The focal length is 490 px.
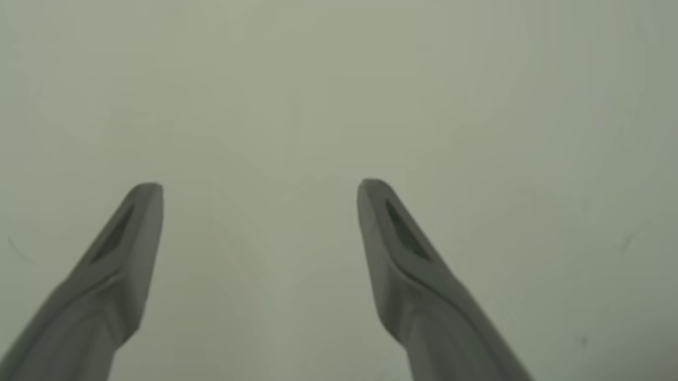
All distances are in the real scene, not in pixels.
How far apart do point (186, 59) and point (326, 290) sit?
0.235 m

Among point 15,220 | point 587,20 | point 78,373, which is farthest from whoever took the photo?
point 15,220

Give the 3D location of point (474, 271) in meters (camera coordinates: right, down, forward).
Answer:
(0.111, 0.067, 0.423)

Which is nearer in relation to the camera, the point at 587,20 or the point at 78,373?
the point at 78,373

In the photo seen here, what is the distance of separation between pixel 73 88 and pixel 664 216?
19.37 inches

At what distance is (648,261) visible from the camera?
40.8cm

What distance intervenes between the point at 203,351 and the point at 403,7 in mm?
362

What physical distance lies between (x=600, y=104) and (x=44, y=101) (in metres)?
0.457

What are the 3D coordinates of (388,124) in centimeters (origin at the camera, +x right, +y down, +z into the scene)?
(3.8, -5.2, 39.3)

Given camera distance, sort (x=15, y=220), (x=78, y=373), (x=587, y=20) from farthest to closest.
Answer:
(x=15, y=220), (x=587, y=20), (x=78, y=373)

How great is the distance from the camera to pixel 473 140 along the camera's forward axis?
15.41 inches

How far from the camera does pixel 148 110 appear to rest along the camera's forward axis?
406mm

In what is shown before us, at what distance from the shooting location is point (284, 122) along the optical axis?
40.0cm

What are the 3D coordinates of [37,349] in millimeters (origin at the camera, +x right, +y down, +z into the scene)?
(-41, 22, 62)

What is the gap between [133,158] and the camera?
420 mm

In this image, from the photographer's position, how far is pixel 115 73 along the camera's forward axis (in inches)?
15.71

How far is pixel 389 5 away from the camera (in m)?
0.368

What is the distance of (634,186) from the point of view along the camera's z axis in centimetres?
39.1

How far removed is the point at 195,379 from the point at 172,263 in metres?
0.130

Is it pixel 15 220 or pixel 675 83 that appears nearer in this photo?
pixel 675 83

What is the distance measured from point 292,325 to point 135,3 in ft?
1.032

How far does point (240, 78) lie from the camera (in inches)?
15.45

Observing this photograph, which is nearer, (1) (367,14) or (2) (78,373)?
(2) (78,373)
